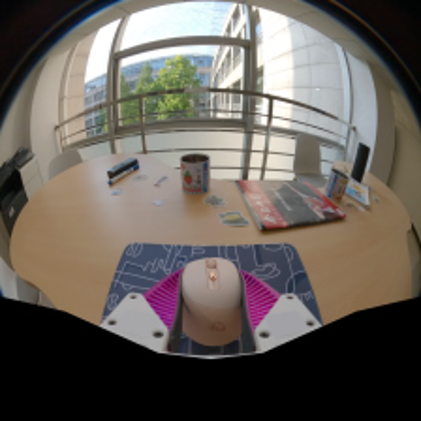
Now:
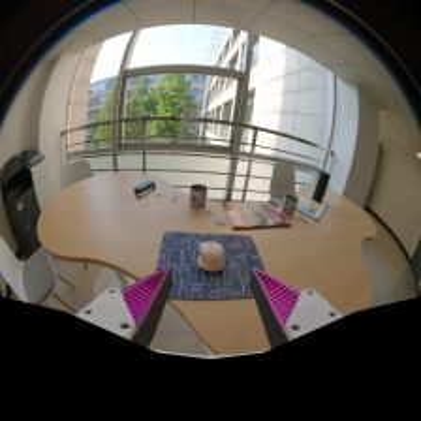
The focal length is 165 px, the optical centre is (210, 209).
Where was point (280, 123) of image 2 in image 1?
[297, 94]
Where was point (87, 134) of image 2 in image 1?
[80, 123]
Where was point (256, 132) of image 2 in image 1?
[271, 102]
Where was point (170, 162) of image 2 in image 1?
[174, 141]
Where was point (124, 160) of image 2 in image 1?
[123, 144]
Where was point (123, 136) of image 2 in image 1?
[119, 118]
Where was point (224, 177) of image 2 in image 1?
[239, 154]
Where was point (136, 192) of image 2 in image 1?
[109, 177]
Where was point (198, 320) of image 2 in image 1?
out of view
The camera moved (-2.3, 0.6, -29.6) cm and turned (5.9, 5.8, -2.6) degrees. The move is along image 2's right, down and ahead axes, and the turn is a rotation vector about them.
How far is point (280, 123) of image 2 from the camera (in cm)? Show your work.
Match in image 1: (297, 94)
Lens distortion: too large to triangulate
Estimated depth ~ 202.1 cm
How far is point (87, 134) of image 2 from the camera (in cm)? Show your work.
Match in image 1: (80, 123)
Lens distortion: too large to triangulate
Estimated depth ~ 156.6 cm
